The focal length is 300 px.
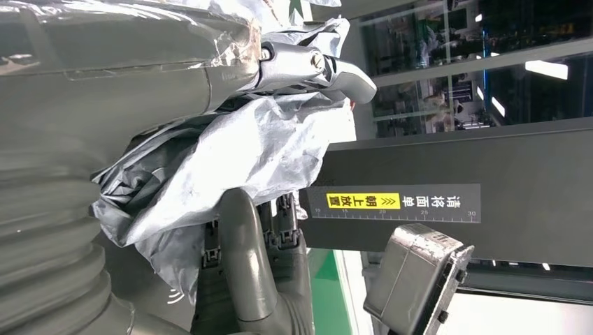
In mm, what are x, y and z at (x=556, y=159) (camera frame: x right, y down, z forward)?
(247, -6, 283)

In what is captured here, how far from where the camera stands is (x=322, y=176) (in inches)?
15.64

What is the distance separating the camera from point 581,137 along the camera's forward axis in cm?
27.0

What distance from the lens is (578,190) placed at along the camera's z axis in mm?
284

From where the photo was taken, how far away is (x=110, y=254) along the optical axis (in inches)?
10.42

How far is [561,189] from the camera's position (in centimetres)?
29.0

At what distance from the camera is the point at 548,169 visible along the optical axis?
288 mm

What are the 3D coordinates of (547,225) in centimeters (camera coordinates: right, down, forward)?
(25.6, 6.2, 30.5)

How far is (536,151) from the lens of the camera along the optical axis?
28.7cm

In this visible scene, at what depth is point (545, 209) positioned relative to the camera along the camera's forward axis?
0.301m

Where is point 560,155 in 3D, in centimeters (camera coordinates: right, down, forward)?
(24.8, -1.0, 28.1)

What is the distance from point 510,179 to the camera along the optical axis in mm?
305
